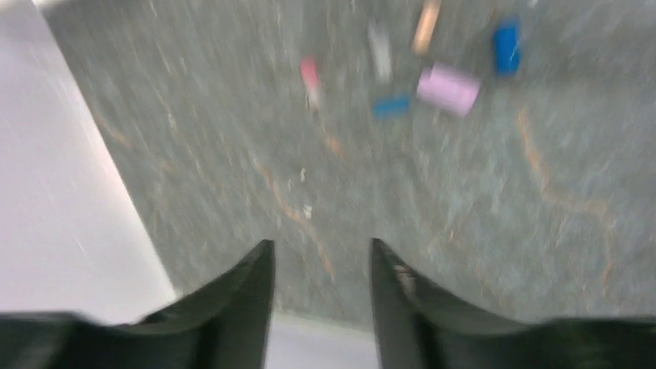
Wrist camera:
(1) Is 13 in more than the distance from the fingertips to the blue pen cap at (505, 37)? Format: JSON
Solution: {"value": true}
